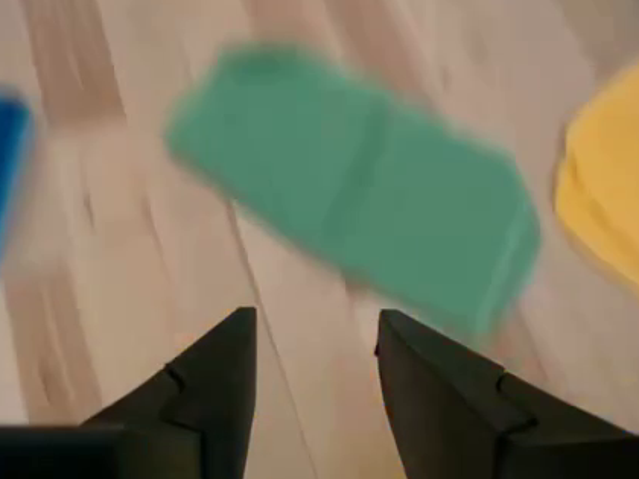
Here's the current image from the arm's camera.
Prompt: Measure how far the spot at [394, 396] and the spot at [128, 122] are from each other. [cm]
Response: 24.6

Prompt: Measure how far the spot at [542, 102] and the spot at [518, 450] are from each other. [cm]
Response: 27.8

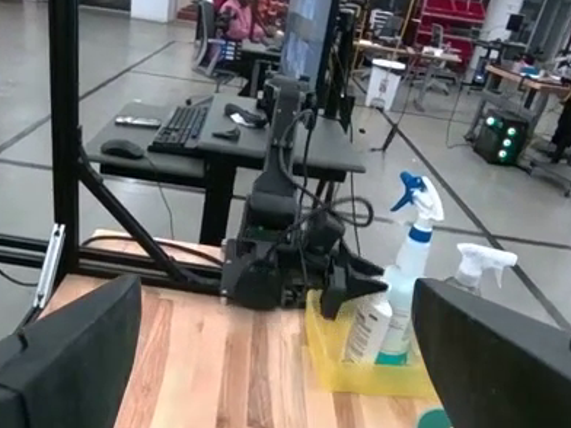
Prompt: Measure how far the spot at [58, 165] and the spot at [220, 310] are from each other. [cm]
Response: 39.1

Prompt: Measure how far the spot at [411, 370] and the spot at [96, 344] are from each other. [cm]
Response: 74.6

